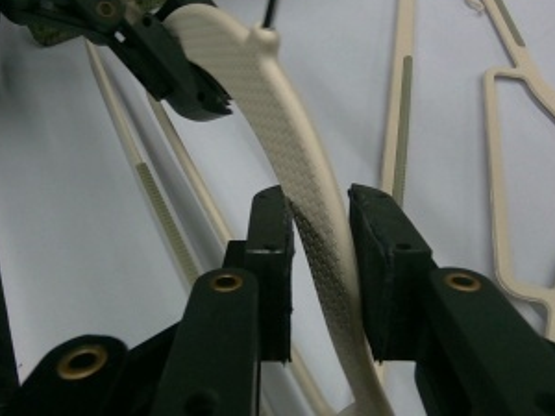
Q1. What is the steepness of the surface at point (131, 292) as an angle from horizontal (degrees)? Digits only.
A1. 0

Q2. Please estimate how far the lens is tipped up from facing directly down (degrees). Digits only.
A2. 30

